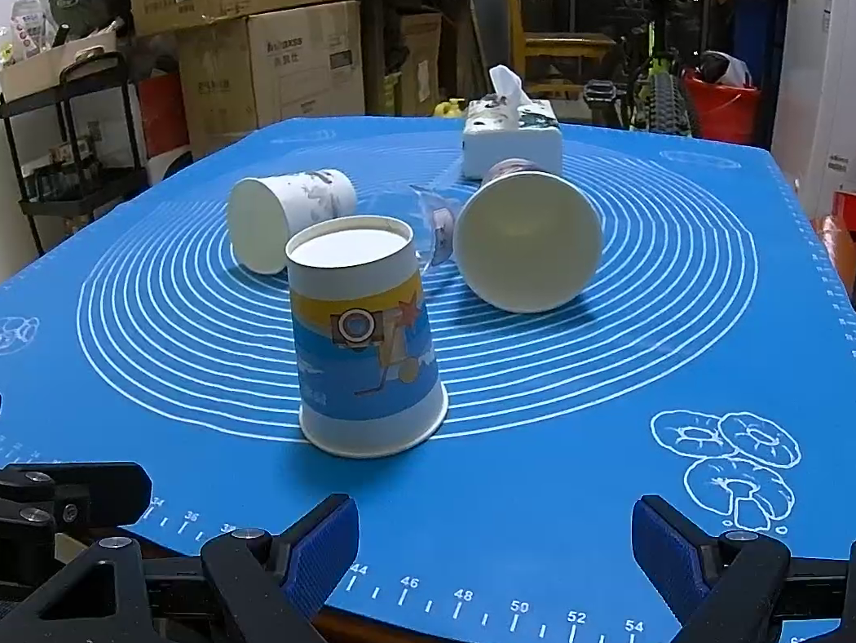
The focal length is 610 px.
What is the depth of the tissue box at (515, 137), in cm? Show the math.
True span ≈ 8.8 cm
Edges: (463, 137), (561, 137)
Apparent span = 561 - 463 = 98 px
Depth = focal length * true span / apparent span = 610 * 8.8 / 98 = 54.8 cm
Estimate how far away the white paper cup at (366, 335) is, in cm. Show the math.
True span ≈ 10.1 cm
Edges: (356, 217), (377, 456)
Apparent span = sqrt((377 - 356)^2 + (456 - 217)^2) = 240 px
Depth = focal length * true span / apparent span = 610 * 10.1 / 240 = 25.7 cm
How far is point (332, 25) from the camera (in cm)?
122.4
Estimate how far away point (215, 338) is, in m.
0.336
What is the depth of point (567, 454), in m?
0.258
